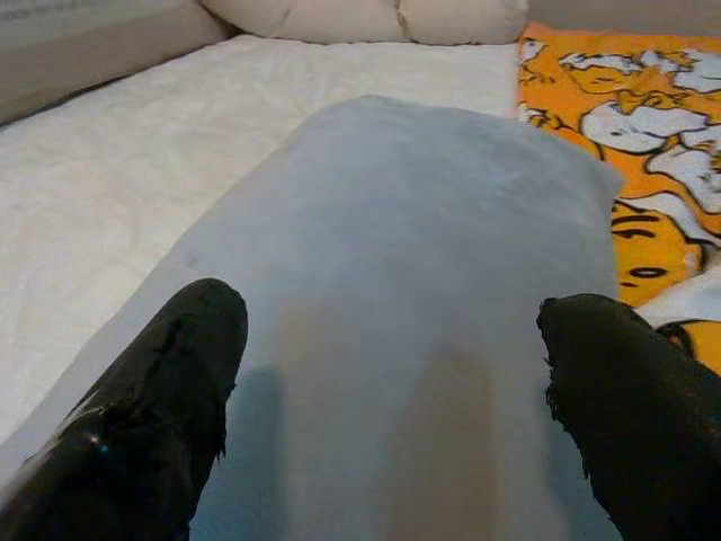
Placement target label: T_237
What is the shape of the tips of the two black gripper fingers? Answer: The tips of the black fingers are rounded.
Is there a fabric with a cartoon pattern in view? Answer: Yes, there is.
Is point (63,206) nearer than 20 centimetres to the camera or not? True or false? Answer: false
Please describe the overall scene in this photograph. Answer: The photograph shows a pale grey-blue, pillow-like item lying on a white, bed-like surface, with two black gripper fingers extending in from the lower corners. An orange fabric with white and yellow cartoon figures lies on the right. Beige and greyish cushioned items line the back.
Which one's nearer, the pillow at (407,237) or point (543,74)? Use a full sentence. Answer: Of the two, the pillow at (407,237) and point (543,74), the one nearest the camera is the pillow at (407,237).
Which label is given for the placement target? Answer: The label given for the placement target is T_237.
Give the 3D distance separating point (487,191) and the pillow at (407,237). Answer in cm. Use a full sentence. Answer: A string stretched from point (487,191) to the pillow at (407,237) would measure 5.6 centimetres.
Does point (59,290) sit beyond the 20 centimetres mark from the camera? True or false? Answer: true
